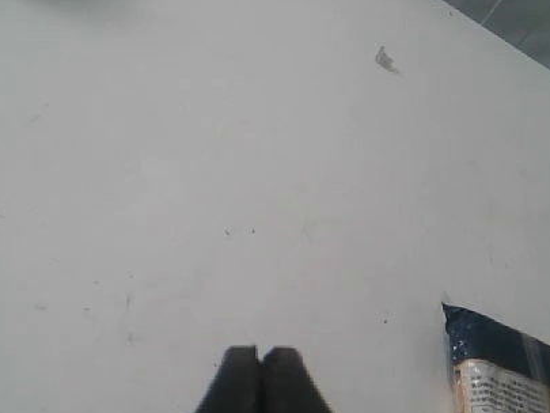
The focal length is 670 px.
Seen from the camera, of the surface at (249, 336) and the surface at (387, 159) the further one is the surface at (387, 159).
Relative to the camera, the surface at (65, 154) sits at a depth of 30.7 centimetres.
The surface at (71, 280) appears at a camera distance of 26.2 centimetres.
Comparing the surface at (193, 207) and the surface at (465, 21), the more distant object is the surface at (465, 21).
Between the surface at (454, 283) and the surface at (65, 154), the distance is 22.3 centimetres.
